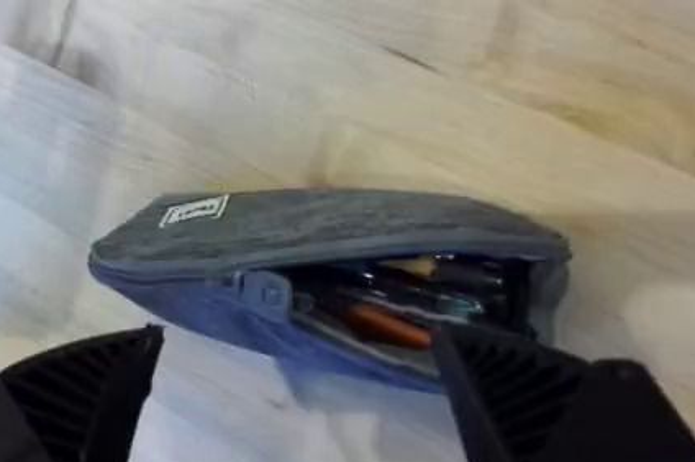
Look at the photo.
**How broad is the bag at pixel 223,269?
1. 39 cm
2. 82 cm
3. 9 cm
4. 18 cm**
3. 9 cm

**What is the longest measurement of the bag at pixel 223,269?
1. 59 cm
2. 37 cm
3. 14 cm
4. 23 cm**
4. 23 cm

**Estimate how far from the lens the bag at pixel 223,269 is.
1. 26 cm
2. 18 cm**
1. 26 cm

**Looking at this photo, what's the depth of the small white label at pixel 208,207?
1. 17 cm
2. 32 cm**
2. 32 cm

